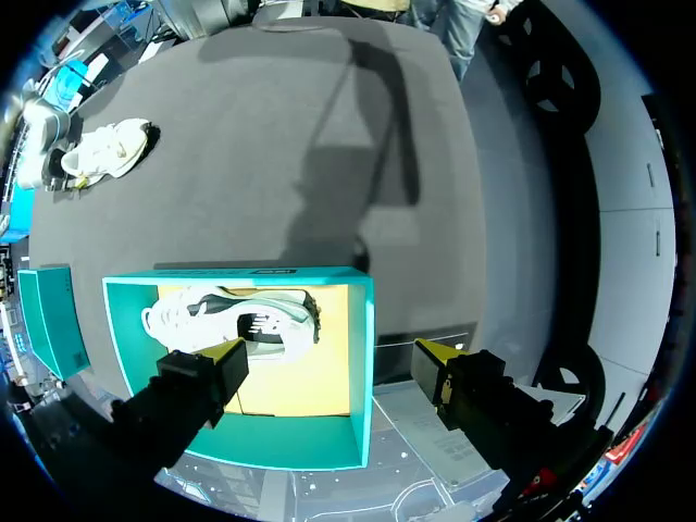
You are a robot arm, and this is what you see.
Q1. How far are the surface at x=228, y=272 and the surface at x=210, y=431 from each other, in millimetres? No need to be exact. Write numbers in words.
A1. Three hundred eleven millimetres.

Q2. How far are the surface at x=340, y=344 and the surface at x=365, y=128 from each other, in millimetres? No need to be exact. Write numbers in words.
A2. Three hundred seventy-three millimetres.

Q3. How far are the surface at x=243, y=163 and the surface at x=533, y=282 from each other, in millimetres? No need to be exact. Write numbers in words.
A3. Seven hundred ninety-two millimetres.

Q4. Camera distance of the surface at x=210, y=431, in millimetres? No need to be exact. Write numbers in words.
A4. Two hundred eighty-five millimetres.

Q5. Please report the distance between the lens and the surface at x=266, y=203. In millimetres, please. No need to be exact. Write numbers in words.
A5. Three hundred forty-eight millimetres.

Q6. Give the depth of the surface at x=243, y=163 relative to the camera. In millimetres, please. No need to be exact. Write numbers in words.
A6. Three hundred thirty-nine millimetres.

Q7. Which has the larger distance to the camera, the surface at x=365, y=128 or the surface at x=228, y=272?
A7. The surface at x=365, y=128.

